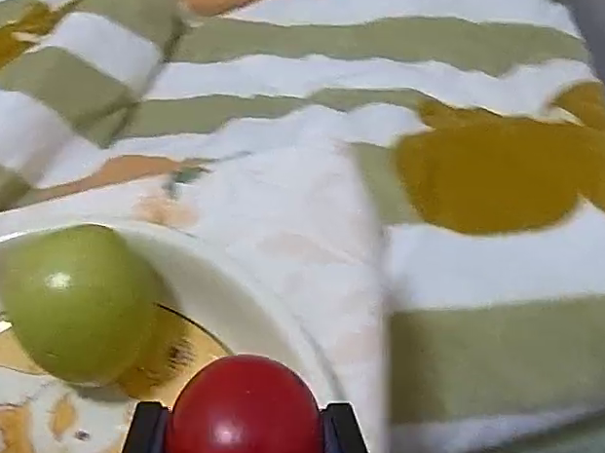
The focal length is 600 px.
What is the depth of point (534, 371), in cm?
34.8
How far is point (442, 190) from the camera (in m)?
0.400
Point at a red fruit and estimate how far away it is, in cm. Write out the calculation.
Position in the image: (244, 436)
Endpoints: (166, 438), (322, 438)
Apparent span = 322 − 166 = 156 px
Real span ≈ 3.0 cm
Depth = focal length × real span ÷ apparent span = 600 × 3.0 ÷ 156 = 11.5 cm
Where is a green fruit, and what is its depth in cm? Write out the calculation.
Position in the image: (83, 305)
Endpoints: (72, 226), (104, 387)
Apparent span = √((104 − 72)² + (387 − 226)²) = 164 px
Real span ≈ 5.7 cm
Depth = focal length × real span ÷ apparent span = 600 × 5.7 ÷ 164 = 20.9 cm
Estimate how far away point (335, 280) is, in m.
0.232
